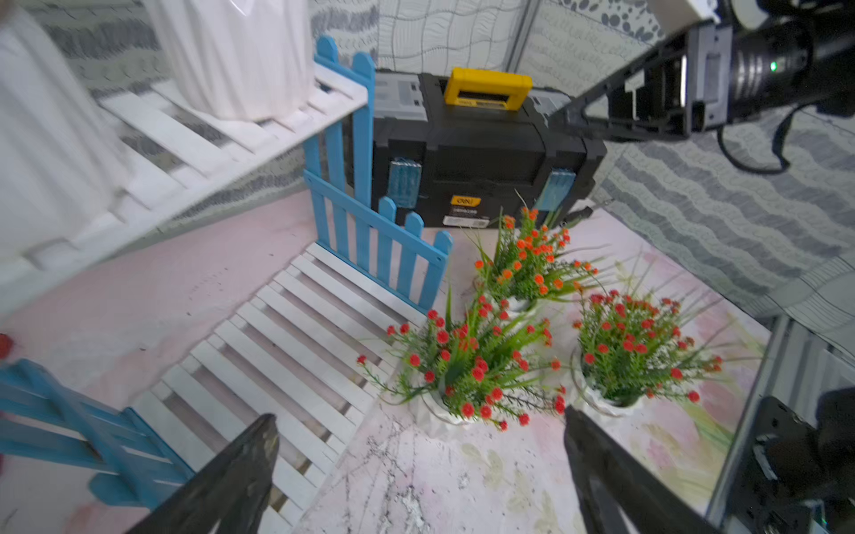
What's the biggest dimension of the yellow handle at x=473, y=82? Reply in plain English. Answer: My estimate is 12.3 centimeters.
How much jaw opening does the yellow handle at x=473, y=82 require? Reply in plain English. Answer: It's about 5.2 centimeters across.
